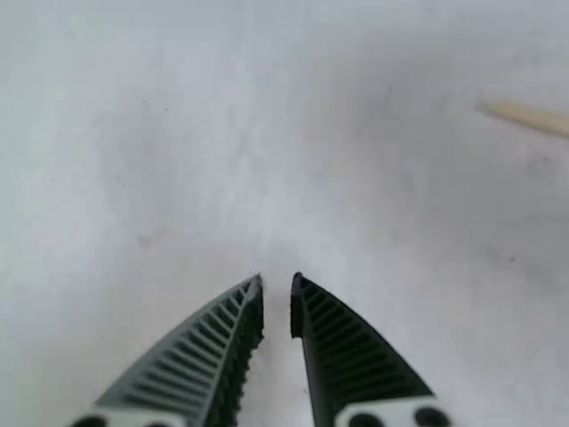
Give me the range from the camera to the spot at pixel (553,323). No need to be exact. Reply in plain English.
Roughly 0.13 metres from the viewpoint.
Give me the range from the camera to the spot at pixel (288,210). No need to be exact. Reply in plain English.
Roughly 0.16 metres from the viewpoint.
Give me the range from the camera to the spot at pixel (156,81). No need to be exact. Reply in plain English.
Roughly 0.19 metres from the viewpoint.
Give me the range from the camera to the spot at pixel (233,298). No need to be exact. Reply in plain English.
Roughly 0.12 metres from the viewpoint.
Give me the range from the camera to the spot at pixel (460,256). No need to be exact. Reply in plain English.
Roughly 0.14 metres from the viewpoint.
